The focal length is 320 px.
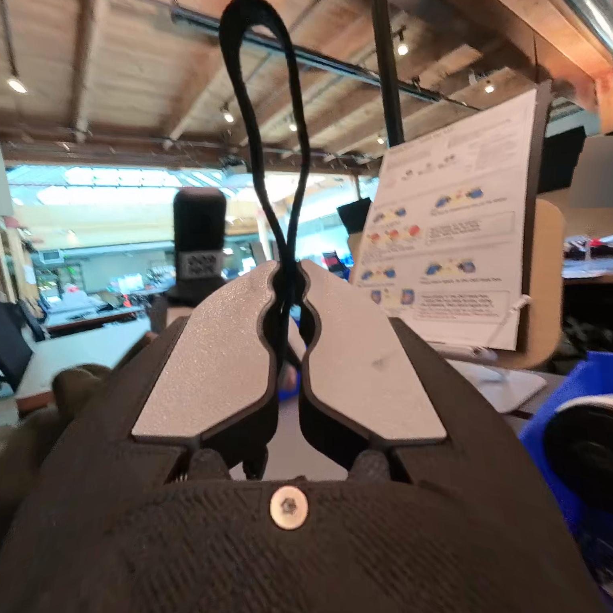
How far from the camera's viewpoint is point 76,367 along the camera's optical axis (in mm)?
317

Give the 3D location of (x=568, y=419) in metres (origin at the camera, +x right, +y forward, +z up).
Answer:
(0.181, 0.242, -0.077)

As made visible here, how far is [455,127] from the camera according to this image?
608 millimetres

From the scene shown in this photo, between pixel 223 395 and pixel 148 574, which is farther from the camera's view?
pixel 223 395

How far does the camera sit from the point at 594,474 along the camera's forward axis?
225mm

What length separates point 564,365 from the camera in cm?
215.5

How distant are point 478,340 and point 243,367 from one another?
0.444m

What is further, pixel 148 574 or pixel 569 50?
pixel 569 50

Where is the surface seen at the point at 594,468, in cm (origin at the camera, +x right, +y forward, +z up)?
(18.1, 22.3, -10.1)

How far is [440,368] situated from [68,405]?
346mm

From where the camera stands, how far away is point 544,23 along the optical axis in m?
3.140

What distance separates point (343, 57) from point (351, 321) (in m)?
4.646

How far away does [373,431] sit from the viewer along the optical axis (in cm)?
6.8

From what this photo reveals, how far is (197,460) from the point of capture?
61mm

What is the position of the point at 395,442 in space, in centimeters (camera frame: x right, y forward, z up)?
(1.7, 6.7, -2.6)

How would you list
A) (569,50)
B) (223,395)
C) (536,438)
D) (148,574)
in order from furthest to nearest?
(569,50) > (536,438) > (223,395) > (148,574)

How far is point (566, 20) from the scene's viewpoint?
3.181 metres

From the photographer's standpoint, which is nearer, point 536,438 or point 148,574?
point 148,574

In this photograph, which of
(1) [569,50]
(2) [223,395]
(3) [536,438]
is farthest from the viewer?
(1) [569,50]

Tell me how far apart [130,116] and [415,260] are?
5.419m

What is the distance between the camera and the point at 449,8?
99.96 inches

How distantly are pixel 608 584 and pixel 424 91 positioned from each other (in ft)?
18.168

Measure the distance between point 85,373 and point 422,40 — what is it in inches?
206.10
